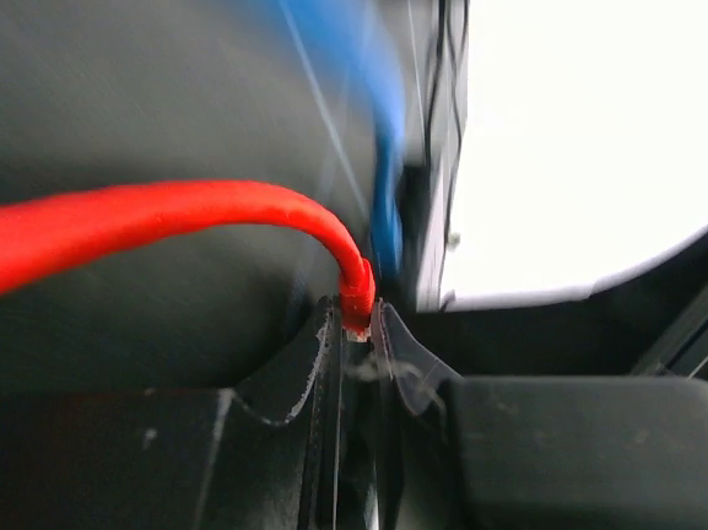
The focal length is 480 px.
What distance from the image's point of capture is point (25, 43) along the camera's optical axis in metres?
0.047

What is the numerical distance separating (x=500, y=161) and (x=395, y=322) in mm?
733

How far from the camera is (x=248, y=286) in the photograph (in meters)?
0.101

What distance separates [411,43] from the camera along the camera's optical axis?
229 millimetres

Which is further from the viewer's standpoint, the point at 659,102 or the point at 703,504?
the point at 659,102

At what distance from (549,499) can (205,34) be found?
0.076 m

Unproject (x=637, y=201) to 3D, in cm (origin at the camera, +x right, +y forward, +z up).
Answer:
(43.7, 72.3, 9.7)

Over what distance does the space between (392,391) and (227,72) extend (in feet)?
0.200

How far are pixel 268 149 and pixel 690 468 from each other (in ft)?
0.291

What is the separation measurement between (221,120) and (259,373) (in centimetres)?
4.6

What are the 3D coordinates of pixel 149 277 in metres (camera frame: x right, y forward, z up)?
(-0.030, 0.070, -0.002)

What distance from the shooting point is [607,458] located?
0.031m

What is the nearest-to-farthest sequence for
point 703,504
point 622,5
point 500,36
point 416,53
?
point 703,504, point 416,53, point 622,5, point 500,36

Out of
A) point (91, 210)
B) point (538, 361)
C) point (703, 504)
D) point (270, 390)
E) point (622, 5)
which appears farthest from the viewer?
point (622, 5)

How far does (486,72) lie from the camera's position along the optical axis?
2.276ft

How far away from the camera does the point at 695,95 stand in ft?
2.065

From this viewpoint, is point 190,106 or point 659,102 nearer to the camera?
point 190,106

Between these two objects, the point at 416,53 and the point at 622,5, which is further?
the point at 622,5

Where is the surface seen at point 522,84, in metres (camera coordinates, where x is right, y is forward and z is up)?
(0.248, 0.695, 0.267)

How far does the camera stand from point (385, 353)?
0.101 metres

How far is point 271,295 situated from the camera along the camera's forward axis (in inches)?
4.46

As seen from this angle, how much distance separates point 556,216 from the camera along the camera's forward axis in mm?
745

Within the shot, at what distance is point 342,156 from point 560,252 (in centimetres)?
65.9
